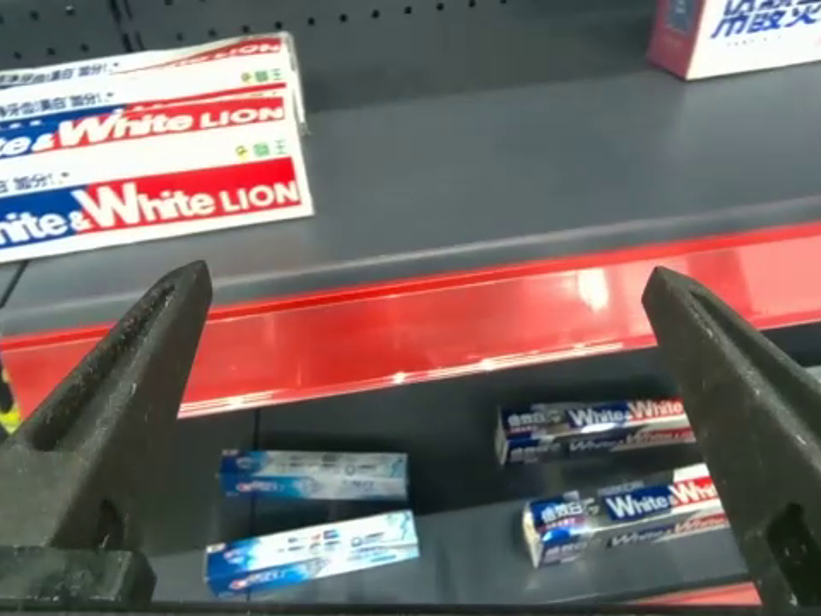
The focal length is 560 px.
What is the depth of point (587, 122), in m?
0.281
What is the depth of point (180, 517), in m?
0.575
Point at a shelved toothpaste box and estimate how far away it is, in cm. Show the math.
Location: (118, 178)
Edges: (57, 127), (75, 251)
Size in pixels = √((75 - 57)² + (251 - 127)²) = 125 px
Real size ≈ 4.8 cm
Depth = focal length · real size / size in pixels = 560 · 4.8 / 125 = 21.5 cm
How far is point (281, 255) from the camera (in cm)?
21.1
